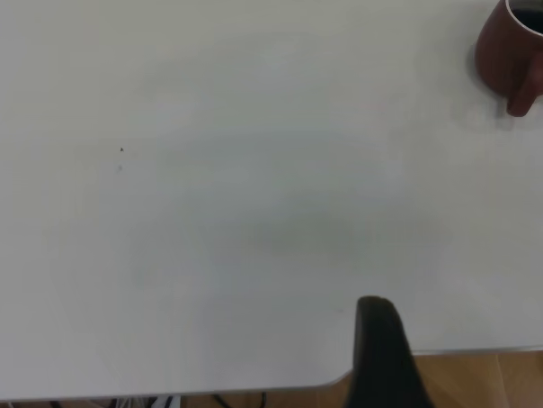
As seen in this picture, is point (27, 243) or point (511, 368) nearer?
point (27, 243)

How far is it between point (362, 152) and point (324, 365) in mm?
210

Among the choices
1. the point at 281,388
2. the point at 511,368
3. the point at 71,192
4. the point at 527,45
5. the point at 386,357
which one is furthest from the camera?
the point at 511,368

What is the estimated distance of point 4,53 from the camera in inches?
24.08

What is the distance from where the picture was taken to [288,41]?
60.9cm

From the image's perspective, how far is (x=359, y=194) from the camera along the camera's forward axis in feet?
1.724

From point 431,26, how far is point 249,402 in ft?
3.611

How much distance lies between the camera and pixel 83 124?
0.568m

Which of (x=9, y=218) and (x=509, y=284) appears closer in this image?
(x=509, y=284)

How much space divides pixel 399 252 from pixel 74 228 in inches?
11.86

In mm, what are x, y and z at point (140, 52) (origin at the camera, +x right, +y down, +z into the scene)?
(-142, -165, 607)

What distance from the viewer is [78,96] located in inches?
22.98

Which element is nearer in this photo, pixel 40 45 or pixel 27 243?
pixel 27 243

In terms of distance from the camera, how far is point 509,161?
0.536 metres

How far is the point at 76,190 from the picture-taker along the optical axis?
1.757ft

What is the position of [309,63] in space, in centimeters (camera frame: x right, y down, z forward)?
(4.1, -15.1, 59.6)

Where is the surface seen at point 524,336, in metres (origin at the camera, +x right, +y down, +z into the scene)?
(0.212, 0.111, 0.462)

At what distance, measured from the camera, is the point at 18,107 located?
0.579 m

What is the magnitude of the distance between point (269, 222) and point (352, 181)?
9.2cm

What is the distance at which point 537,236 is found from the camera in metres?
0.501

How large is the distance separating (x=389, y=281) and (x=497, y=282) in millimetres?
93

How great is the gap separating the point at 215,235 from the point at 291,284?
0.085 metres

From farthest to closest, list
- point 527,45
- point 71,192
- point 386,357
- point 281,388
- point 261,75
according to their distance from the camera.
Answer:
point 261,75 > point 71,192 > point 527,45 > point 281,388 > point 386,357
